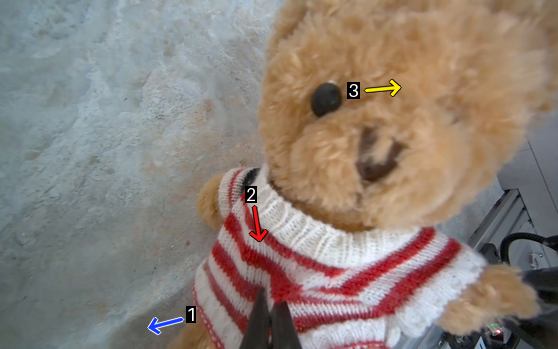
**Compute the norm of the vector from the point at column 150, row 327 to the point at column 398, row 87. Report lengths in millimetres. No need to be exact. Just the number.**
207

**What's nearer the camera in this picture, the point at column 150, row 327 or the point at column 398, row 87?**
point at column 398, row 87

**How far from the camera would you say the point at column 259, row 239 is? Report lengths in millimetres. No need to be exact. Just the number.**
91

